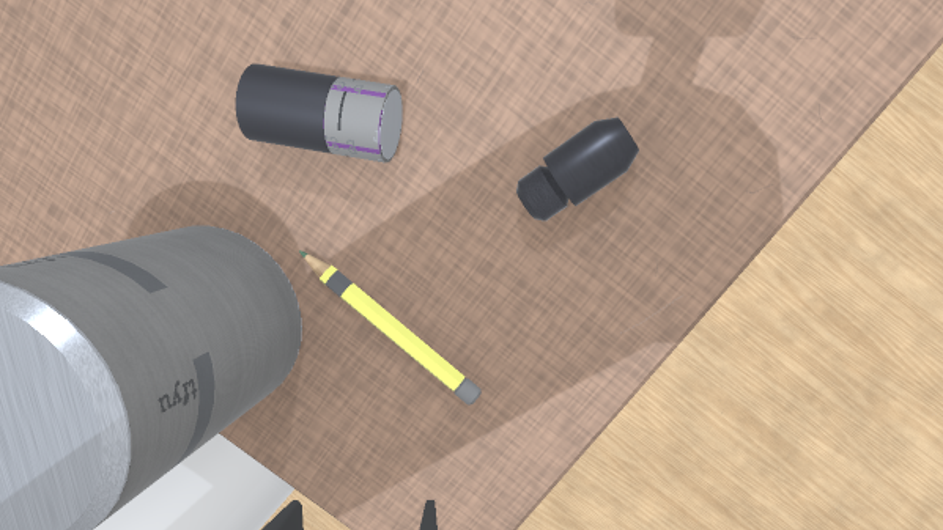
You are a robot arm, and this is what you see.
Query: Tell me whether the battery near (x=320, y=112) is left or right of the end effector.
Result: Left.
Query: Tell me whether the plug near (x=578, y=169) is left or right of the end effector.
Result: Right.
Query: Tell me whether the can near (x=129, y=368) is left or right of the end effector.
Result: Left.
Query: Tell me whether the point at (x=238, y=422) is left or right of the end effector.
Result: Left.
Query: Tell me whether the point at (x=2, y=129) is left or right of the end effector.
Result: Left.
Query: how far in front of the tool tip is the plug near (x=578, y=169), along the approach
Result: 8.2 cm.
